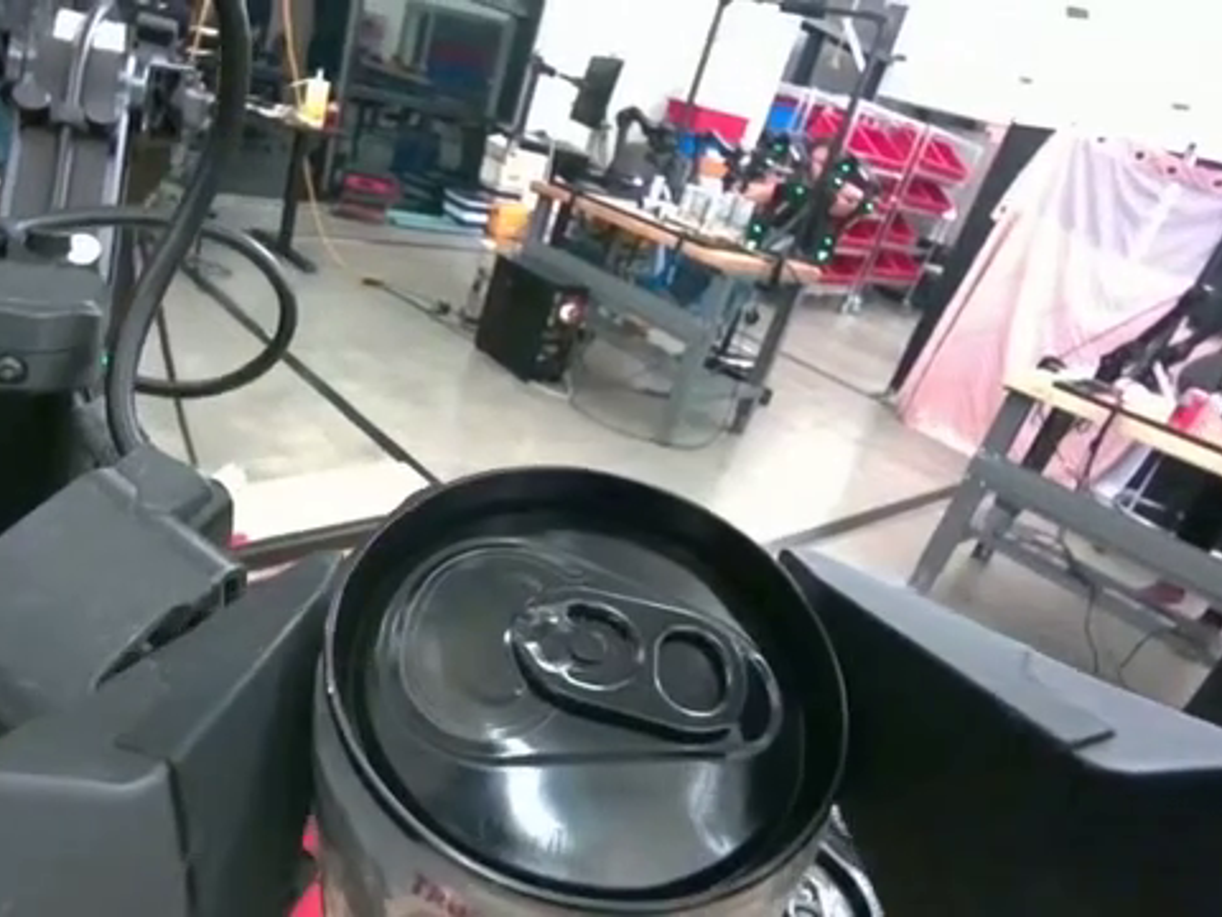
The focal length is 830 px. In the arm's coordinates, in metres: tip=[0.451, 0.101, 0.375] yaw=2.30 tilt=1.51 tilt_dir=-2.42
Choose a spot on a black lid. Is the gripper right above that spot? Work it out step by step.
Black lid: at (584, 666)
Where the gripper would land: (583, 592)
Error right in the picture ≈ -0.003 m
Error up in the picture ≈ -0.023 m
Picture right, in the arm's axes = (cos(yaw), sin(yaw)) = (cos(2.30), sin(2.30)) = (-0.666, 0.746)
Picture up, in the arm's axes = (-sin(yaw), cos(yaw)) = (-0.746, -0.666)
Move = error right · picture right + error up · picture up = -0.003 · (-0.666, 0.746) + (-0.023) · (-0.746, -0.666) = (0.019, 0.013) m
New position = tip + move = (0.451, 0.101) + (0.019, 0.013) = (0.470, 0.114) m
Distance to move = √(0.019² + 0.013²) = 0.023 m
Lined up (within 0.02 m)? 0.023 ≥ 0.02, so no
